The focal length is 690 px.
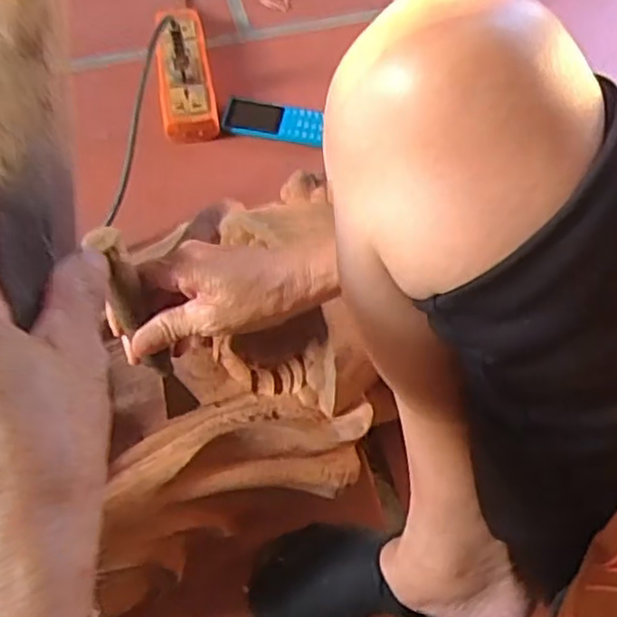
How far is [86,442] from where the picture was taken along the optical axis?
0.699 feet

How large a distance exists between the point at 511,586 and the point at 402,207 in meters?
0.342

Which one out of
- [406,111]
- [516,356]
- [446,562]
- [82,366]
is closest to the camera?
[82,366]

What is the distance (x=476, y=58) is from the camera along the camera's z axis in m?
0.259

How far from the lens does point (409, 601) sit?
516 millimetres

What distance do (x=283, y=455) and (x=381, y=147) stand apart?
301 millimetres

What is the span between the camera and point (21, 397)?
8.21 inches

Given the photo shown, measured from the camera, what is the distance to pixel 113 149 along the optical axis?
869 millimetres

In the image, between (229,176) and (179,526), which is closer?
(179,526)

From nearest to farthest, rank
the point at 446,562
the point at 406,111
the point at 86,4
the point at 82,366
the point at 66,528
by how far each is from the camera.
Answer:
the point at 66,528 < the point at 82,366 < the point at 406,111 < the point at 446,562 < the point at 86,4

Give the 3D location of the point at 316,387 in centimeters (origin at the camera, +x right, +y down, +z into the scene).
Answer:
(0.6, 6.0, 52.7)

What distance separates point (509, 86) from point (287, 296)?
0.695 feet

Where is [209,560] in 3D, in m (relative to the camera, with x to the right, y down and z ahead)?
(-0.088, 0.224, 0.613)

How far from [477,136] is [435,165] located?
1.9 cm

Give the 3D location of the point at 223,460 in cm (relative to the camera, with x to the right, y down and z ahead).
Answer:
(-6.2, 11.1, 50.4)

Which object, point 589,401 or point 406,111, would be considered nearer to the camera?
point 406,111

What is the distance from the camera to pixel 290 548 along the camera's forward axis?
1.941 ft

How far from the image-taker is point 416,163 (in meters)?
0.275

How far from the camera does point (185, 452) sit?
1.616 feet

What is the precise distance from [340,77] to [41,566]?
0.218 m

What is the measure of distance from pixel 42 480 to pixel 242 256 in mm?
262

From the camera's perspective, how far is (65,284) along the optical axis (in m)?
0.256

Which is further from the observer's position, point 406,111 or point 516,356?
point 516,356
